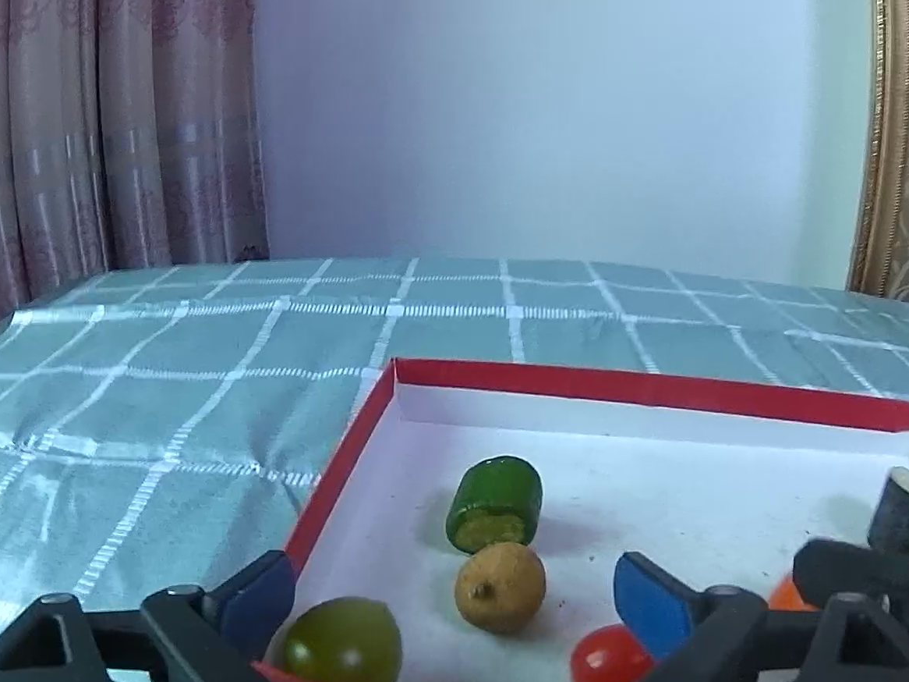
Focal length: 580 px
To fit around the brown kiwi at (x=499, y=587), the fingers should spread 3 centimetres.
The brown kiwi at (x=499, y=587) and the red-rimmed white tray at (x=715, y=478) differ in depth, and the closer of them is the brown kiwi.
